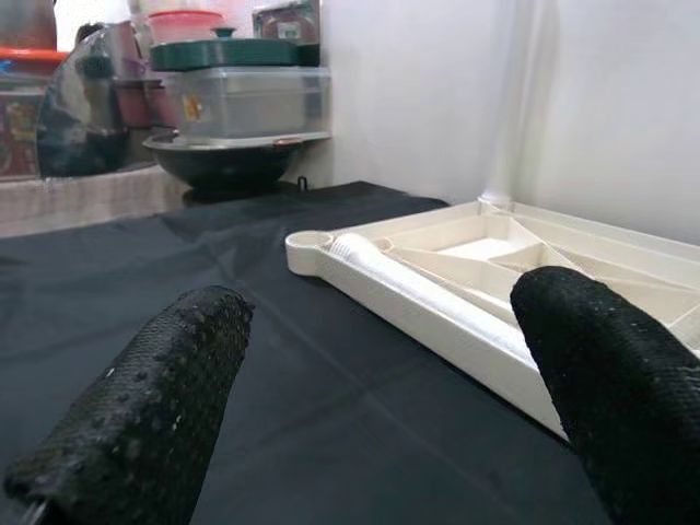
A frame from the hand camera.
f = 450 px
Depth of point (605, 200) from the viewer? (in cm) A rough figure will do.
About 61 cm from the camera.
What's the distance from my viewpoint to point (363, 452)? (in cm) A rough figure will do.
Looks like 26 cm.
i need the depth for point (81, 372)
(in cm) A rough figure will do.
That's 33 cm.
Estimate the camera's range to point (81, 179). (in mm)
It's about 1041 mm away.
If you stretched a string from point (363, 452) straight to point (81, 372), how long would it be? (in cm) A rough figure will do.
Looks like 23 cm.
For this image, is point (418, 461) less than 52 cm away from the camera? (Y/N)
Y
